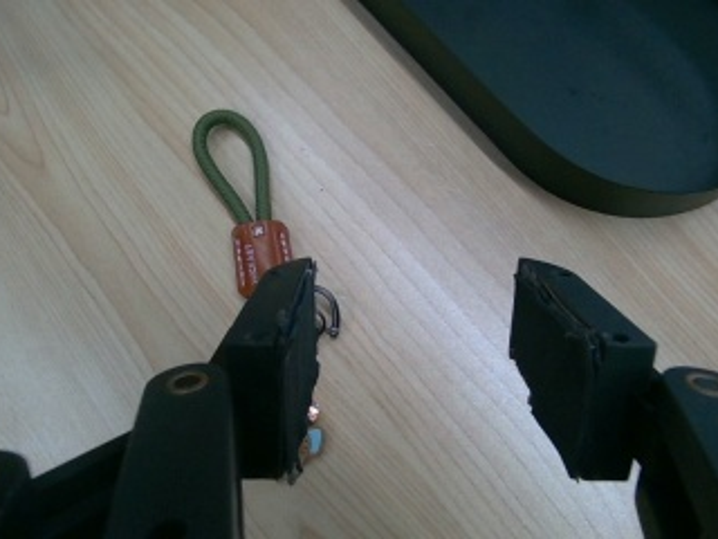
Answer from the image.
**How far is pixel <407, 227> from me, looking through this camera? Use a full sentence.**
From the lens, pixel <407, 227> is about 9.0 inches away.

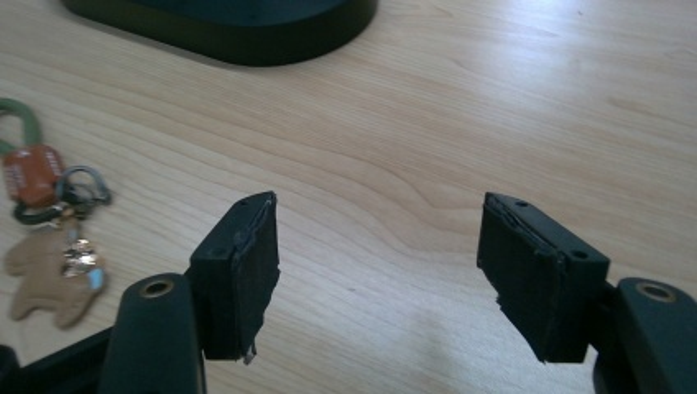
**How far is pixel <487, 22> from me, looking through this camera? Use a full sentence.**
From the lens, pixel <487, 22> is about 9.9 inches away.

